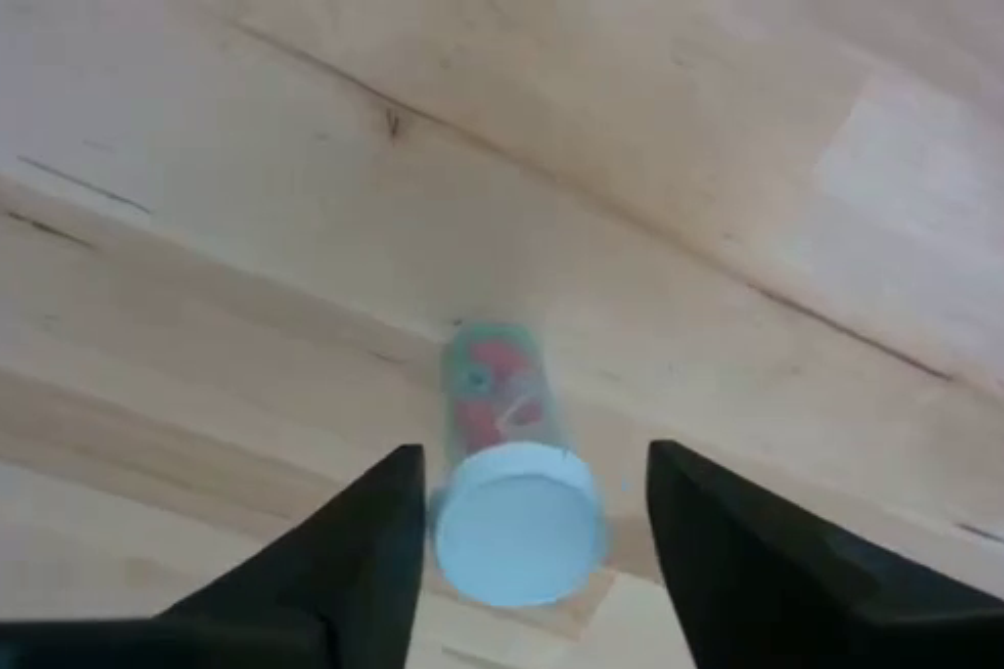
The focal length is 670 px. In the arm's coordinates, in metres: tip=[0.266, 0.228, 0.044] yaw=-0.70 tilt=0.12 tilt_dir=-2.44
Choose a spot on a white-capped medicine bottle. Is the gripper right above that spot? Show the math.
White-capped medicine bottle: at (502, 481)
Going straight down, the gripper lands at: (549, 476)
Gap right in the picture ~ -0.008 m
Gap up in the picture ~ 0.009 m
Picture right, in the arm's axes = (cos(yaw), sin(yaw)) = (cos(-0.70), sin(-0.70)) = (0.765, -0.644)
Picture up, in the arm's axes = (-sin(yaw), cos(yaw)) = (0.644, 0.765)
Move = gap right * picture right + gap up * picture up = -0.008 * (0.765, -0.644) + 0.009 * (0.644, 0.765) = (0.000, 0.012) m
Goal = tip + move = (0.266, 0.228) + (0.000, 0.012) = (0.266, 0.240) m
Distance to move = sqrt(0.000**2 + 0.012**2) = 0.012 m
Lined up (within 0.02 m)? 0.012 < 0.02, so yes
